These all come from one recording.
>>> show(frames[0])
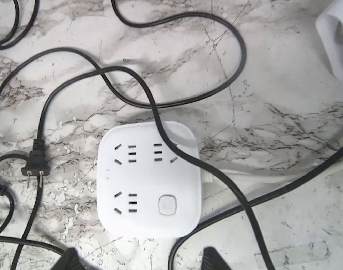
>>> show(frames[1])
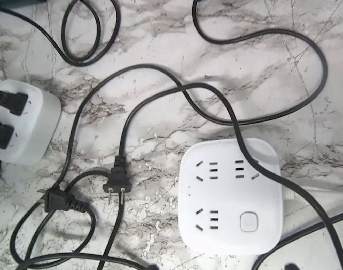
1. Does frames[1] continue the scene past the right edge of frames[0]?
no
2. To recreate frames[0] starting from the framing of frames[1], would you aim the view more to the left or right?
right
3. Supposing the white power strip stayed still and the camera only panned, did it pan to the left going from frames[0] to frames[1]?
yes
